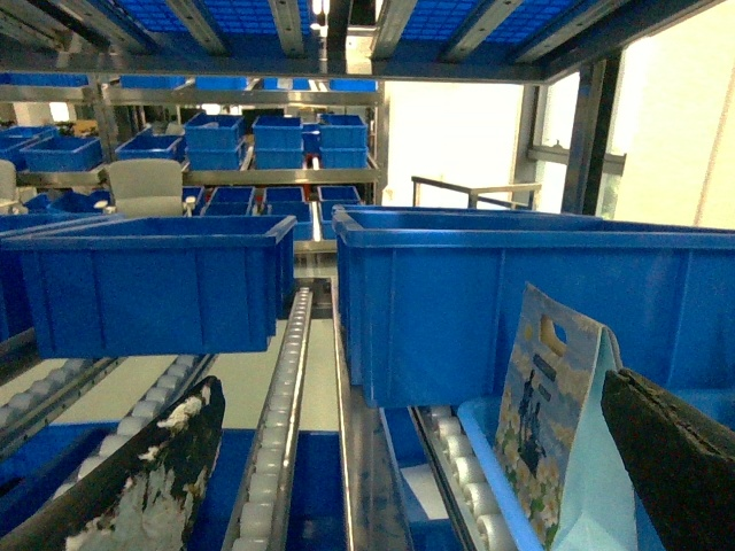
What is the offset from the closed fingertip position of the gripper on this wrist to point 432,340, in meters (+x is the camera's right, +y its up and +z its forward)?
(0.042, -0.028, 0.330)

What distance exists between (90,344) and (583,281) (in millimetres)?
628

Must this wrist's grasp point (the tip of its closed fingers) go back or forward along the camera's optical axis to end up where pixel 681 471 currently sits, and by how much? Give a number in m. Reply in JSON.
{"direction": "back", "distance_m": 0.021}

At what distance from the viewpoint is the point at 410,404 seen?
445 mm

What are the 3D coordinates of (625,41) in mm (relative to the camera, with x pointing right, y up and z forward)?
(391, 387, 726)

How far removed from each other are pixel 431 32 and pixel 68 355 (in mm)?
796

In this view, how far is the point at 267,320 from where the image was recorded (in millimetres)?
669

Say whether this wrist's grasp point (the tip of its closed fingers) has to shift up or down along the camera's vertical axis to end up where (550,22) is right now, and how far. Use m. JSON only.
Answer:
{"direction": "up", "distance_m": 0.473}

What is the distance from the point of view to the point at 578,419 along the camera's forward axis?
10.42 inches

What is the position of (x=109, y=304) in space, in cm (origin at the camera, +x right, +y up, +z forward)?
(-36.2, -2.6, 62.0)

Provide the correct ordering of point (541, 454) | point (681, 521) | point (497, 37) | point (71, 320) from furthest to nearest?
point (497, 37)
point (71, 320)
point (541, 454)
point (681, 521)

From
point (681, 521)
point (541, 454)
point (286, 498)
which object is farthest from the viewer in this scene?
point (286, 498)

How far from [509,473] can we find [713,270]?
0.967 ft

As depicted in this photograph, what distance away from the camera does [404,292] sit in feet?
1.361

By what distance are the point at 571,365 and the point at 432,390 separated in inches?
7.15

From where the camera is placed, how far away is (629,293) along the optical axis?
0.444 meters

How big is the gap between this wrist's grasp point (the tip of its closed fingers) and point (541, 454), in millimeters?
248

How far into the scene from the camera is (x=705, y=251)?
44.4 centimetres

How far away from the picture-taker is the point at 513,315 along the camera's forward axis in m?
0.433

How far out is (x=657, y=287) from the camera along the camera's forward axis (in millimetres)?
447

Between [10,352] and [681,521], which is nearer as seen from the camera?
[681,521]

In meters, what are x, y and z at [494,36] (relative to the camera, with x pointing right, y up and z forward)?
(0.218, 0.469, 0.861)

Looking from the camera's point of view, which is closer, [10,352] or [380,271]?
[380,271]

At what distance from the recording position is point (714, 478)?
0.237 ft

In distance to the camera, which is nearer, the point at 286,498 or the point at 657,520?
the point at 657,520

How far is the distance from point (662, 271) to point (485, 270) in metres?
0.179

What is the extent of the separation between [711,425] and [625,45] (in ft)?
2.776
